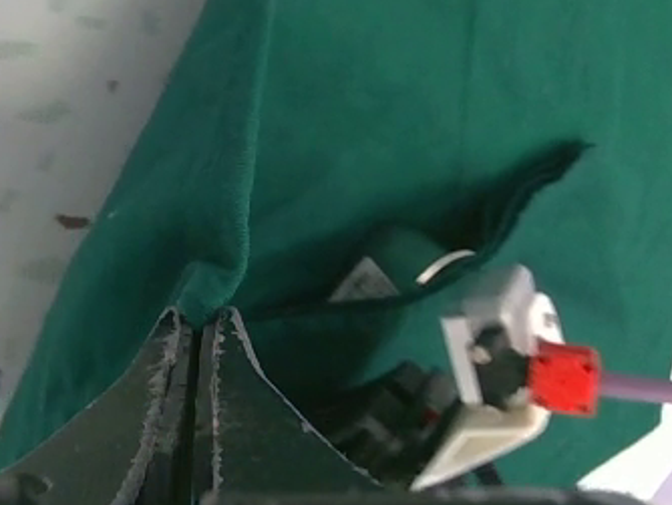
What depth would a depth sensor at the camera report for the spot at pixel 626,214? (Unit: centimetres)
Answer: 54.9 centimetres.
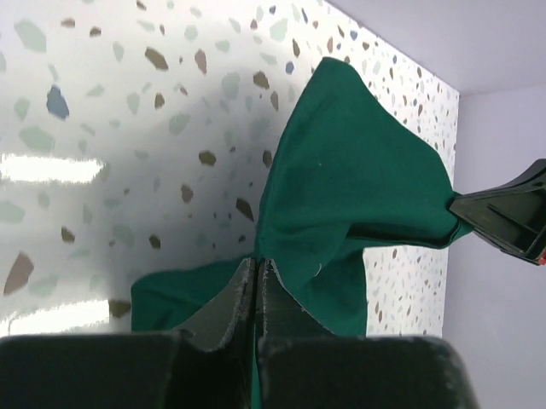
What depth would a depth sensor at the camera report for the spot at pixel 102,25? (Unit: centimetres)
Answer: 23.9 centimetres.
